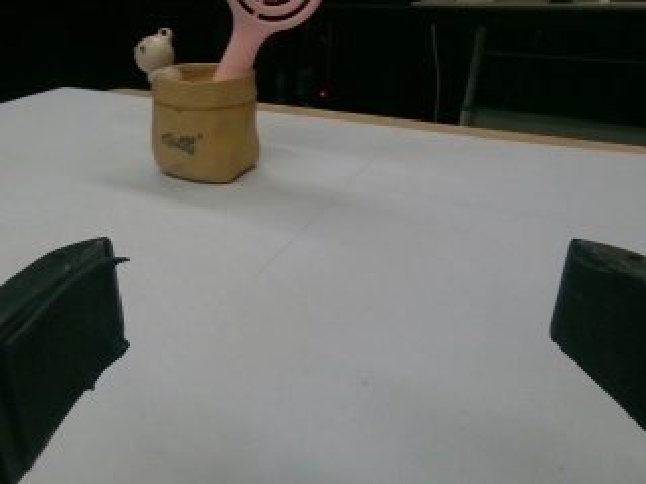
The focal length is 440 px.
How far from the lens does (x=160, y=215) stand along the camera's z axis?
29.0cm

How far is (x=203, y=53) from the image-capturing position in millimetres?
1353

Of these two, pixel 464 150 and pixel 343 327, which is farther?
pixel 464 150

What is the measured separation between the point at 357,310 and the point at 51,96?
0.596 metres

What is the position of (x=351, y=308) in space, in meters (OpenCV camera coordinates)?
(0.013, 0.032, 0.209)

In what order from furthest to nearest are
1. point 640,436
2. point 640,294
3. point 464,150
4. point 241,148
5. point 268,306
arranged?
1. point 464,150
2. point 241,148
3. point 268,306
4. point 640,436
5. point 640,294

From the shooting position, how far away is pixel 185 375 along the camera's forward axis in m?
0.174

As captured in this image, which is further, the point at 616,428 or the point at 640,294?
the point at 616,428

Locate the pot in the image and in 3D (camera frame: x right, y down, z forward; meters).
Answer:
[203, 122], at (-0.084, -0.084, 0.305)

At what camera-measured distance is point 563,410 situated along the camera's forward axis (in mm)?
163

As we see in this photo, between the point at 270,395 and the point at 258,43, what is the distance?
24.8 centimetres

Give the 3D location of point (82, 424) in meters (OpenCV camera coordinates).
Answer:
(-0.087, 0.066, 0.153)

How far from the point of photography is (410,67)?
165.8 centimetres

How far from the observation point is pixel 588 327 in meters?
0.081

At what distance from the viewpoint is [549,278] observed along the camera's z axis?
0.757 feet

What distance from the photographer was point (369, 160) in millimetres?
370

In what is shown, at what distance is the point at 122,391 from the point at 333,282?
0.109m

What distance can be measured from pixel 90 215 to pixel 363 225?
184 millimetres
